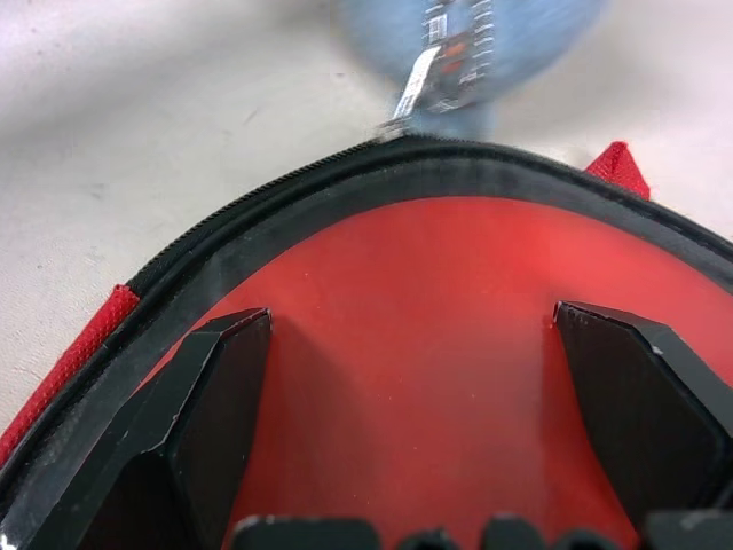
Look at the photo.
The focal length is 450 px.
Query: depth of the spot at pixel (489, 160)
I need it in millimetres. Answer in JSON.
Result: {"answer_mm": 129}
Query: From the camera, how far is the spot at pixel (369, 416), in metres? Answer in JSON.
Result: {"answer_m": 0.095}
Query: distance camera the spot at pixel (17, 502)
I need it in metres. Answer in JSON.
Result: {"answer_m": 0.080}
